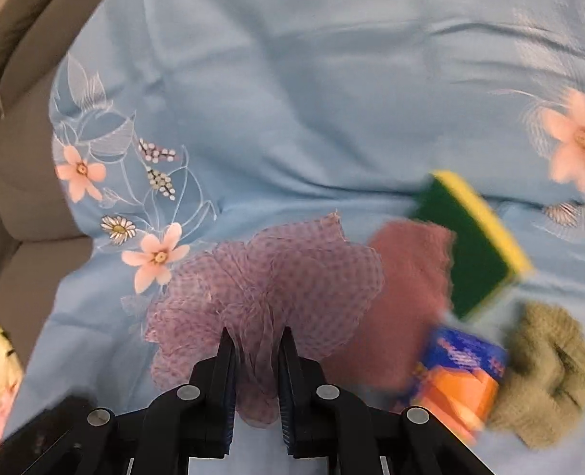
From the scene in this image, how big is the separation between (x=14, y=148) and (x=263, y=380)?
70.1 cm

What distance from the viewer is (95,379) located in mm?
240

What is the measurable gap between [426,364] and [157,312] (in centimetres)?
16.1

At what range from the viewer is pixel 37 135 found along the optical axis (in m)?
0.373

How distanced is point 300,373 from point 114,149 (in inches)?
14.94

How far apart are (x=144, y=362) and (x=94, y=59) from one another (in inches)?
14.85

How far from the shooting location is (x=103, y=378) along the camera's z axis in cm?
23.8

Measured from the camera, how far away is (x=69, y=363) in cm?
26.0

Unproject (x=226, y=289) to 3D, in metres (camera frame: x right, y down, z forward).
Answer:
(-0.032, 0.025, 0.139)

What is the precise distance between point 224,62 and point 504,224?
11.81 inches

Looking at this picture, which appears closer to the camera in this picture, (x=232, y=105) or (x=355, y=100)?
(x=355, y=100)

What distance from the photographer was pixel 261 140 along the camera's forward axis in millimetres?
285

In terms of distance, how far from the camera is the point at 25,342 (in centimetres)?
31.6

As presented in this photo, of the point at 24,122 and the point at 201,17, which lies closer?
the point at 201,17

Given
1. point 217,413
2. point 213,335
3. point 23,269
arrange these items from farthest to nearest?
point 23,269 > point 213,335 > point 217,413

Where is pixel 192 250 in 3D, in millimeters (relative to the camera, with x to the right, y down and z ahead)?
(-119, 15, 339)

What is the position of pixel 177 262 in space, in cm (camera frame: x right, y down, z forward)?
(-14.4, 3.1, 35.0)

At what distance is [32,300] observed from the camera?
1.278 feet

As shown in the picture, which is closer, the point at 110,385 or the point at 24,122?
the point at 110,385

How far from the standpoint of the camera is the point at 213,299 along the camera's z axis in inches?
5.44

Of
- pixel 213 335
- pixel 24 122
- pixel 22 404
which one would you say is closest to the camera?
pixel 213 335

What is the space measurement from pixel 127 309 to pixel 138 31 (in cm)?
33.9

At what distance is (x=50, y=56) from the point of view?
0.372 meters
